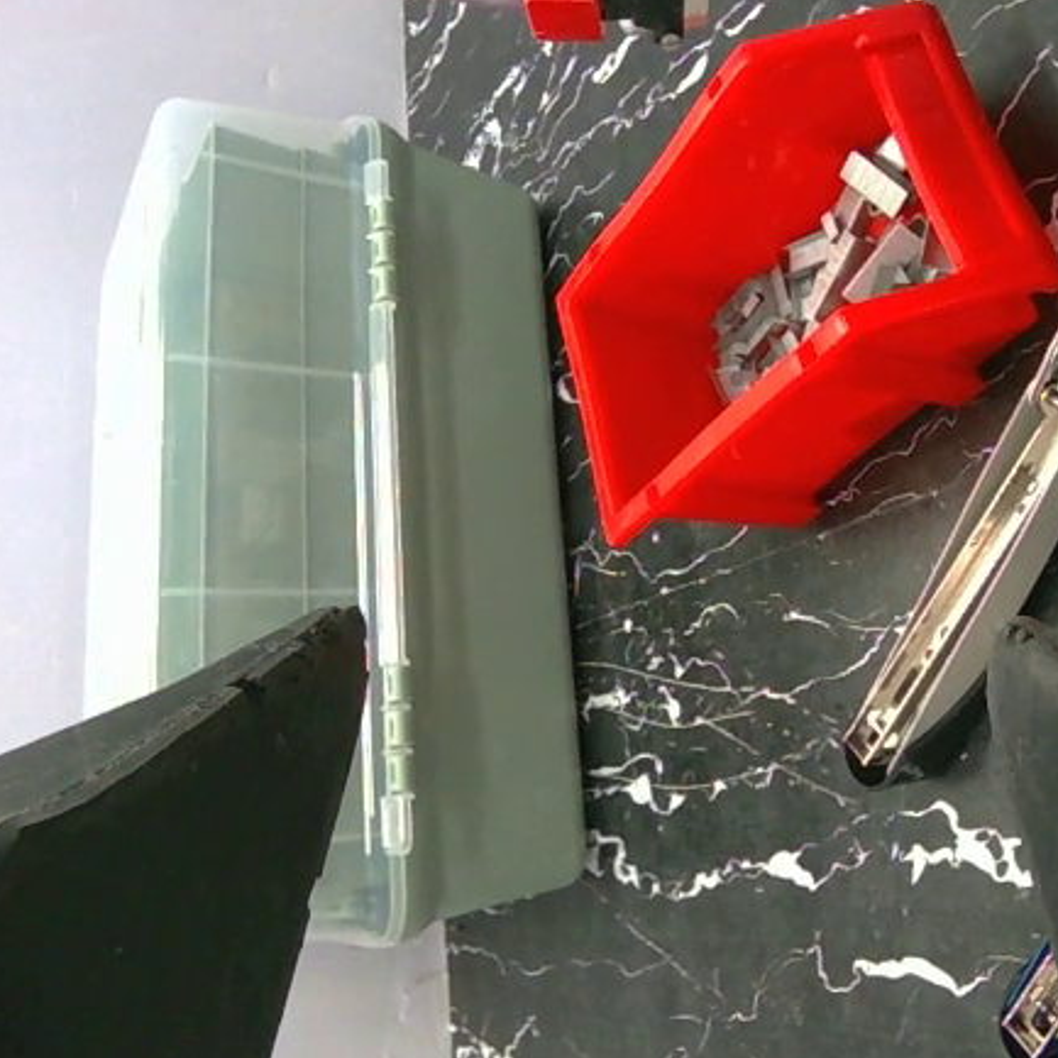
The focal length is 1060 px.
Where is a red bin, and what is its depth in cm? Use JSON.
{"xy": [849, 81], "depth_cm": 36.3}
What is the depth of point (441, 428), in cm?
53.9
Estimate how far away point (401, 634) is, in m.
0.485
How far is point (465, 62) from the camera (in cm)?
75.8
